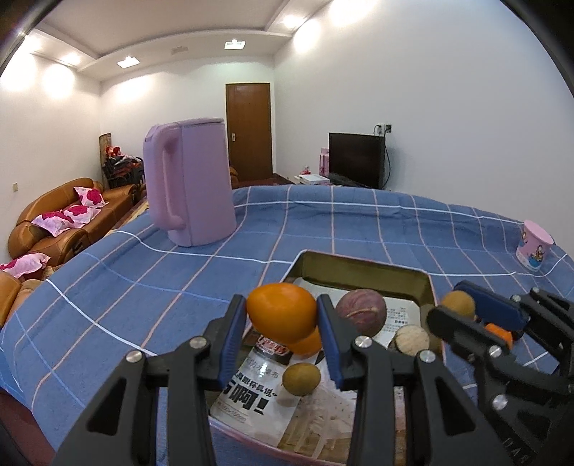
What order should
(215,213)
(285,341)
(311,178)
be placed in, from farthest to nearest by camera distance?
(311,178) > (215,213) > (285,341)

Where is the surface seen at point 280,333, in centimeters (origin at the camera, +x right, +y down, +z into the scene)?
(0.0, 4.4, 10.3)

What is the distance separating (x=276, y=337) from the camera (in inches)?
4.13

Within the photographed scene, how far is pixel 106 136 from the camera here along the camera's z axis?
8.980 feet

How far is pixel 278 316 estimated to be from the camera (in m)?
0.103

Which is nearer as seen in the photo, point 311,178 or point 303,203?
point 303,203

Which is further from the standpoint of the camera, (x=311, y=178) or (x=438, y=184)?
(x=311, y=178)

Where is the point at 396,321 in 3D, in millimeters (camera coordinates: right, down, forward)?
(122, 80, 197)

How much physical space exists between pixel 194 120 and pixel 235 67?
172.00 inches

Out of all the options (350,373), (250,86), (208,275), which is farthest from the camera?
(250,86)

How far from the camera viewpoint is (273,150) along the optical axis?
416.0 cm

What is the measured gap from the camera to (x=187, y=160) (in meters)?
0.296

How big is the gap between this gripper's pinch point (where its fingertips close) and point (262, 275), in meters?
0.150

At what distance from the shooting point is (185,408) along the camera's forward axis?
0.145 ft

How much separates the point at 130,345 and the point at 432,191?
5.261ft

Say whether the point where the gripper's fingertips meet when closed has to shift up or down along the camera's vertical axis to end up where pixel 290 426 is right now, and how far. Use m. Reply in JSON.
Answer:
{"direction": "down", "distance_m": 0.093}

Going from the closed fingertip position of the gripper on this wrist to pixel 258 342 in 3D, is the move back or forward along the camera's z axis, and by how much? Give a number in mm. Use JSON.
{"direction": "forward", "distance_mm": 46}

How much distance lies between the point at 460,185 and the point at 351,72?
1493 millimetres

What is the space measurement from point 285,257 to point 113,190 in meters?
3.550

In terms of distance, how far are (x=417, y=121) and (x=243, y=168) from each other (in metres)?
3.510

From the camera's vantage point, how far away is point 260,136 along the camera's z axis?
3.949 metres

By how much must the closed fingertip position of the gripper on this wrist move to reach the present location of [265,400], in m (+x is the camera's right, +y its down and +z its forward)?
(-0.011, 0.082, 0.004)

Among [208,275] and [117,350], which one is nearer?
[117,350]

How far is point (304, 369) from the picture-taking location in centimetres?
13.7

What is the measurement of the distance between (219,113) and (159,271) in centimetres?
417.6

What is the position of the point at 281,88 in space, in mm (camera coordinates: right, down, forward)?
(18, -2818, 3197)

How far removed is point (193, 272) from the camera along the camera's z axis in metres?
0.285
